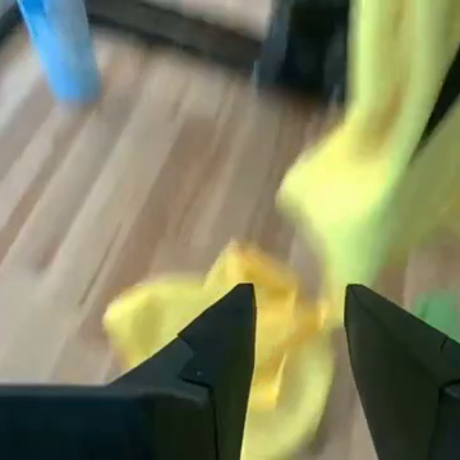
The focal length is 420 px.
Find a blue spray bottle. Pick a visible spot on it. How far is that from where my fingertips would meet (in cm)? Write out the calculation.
Where the fingertips would meet: at (306, 305), depth ≈ 11.0 cm
Blue spray bottle: at (47, 26), depth ≈ 39.9 cm
Ahead = object depth - fingertip depth = 39.9 - 11.0 = 28.9 cm
Right of the fingertips ≈ -22.4 cm
Down from the fingertips ≈ -22.1 cm
Straight-line distance = √(ahead² + right² + down²) = √(28.9² + (-22.4)² + (-22.1)²) = 42.7 cm
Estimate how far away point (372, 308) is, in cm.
8.8
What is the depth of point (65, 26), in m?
0.404
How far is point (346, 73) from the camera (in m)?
0.549
